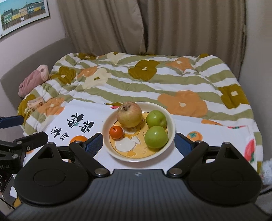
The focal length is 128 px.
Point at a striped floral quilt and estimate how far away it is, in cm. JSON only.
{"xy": [153, 76], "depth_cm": 88.4}
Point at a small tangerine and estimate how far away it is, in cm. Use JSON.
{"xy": [116, 132], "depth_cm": 32.8}
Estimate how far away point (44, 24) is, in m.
1.032
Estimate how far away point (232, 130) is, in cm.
30.3
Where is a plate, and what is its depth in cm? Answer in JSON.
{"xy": [171, 119], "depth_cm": 33.5}
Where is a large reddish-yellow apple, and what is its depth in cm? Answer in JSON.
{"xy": [129, 114], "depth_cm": 32.8}
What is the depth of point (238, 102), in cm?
56.6
